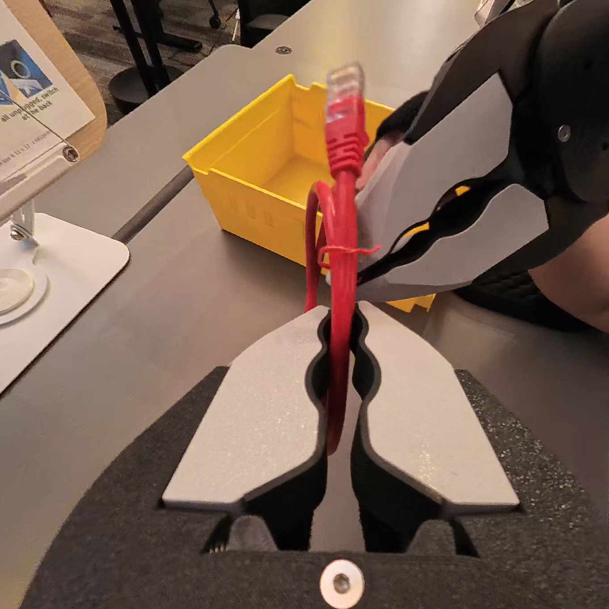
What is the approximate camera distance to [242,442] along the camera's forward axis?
7.4cm

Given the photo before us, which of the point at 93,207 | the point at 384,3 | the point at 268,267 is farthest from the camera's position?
the point at 384,3

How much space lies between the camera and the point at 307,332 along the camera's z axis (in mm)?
110

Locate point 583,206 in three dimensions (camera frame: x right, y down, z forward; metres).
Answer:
(0.119, -0.041, 0.143)

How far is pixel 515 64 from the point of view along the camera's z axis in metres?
0.12

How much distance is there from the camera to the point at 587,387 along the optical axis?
1.117ft

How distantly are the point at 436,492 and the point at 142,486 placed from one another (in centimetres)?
5.4

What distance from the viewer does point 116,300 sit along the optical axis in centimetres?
42.8

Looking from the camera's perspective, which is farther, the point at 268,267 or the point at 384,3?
the point at 384,3

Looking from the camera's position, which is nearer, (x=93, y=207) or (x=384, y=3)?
(x=93, y=207)

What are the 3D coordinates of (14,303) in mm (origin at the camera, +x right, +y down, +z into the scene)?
(-296, 2, 415)

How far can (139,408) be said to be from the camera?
1.161ft

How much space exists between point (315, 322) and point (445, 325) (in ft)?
1.05

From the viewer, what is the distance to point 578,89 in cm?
12.7

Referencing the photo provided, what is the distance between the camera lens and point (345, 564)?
48 millimetres

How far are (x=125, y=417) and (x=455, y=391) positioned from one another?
1.129ft

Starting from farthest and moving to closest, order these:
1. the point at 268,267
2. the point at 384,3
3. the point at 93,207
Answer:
the point at 384,3 → the point at 93,207 → the point at 268,267

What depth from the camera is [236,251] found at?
466 mm

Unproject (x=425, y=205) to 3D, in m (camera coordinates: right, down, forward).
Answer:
(0.045, -0.036, 0.130)

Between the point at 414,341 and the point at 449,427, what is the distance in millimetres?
33

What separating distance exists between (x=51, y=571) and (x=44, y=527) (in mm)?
327

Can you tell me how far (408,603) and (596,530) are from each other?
0.119 ft
